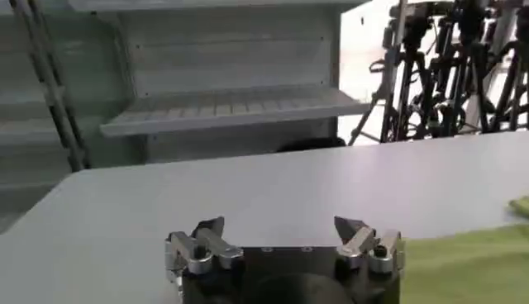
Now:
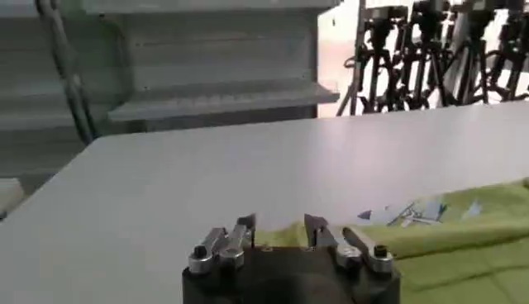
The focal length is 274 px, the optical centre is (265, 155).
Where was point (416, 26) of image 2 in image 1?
[456, 24]
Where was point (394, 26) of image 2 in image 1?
[432, 25]
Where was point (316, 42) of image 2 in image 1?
[337, 44]
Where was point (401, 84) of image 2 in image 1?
[436, 92]
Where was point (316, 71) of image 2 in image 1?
[337, 76]
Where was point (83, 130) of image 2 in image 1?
[70, 146]
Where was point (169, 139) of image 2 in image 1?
[162, 178]
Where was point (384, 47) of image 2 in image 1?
[419, 49]
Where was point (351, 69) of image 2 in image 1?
[379, 74]
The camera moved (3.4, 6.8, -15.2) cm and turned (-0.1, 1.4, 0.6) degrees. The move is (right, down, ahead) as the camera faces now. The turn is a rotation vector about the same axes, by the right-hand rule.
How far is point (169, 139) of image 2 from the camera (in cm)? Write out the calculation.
Same point in image 1: (162, 178)
Lens distortion: small
With the camera's turn undone = (162, 178) rotated by (0.1, -1.4, -0.6) degrees = (155, 179)
Shift in y = 179 - 139 = 40 px
Pixels from centre = 179 - 155 = 24 px
Depth = (focal length * move down - pixels from centre * move ahead) / shift = (274 * 6.8 - 24 * (-15.2)) / 40 = (1863.2 - (-364.8)) / 40 = 2228 / 40 = 55.7 cm
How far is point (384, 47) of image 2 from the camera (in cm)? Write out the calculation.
Same point in image 1: (419, 49)
Lens distortion: small
With the camera's turn undone = (419, 49) rotated by (0.1, -1.4, -0.6) degrees = (409, 48)
Shift in x = 409 - 384 = 25 px
Pixels from centre = 409 - 265 = 144 px
Depth = (focal length * move right - pixels from centre * move ahead) / shift = (274 * 3.4 - 144 * (-15.2)) / 25 = (931.6 - (-2188.8)) / 25 = 3120.4 / 25 = 124.8 cm
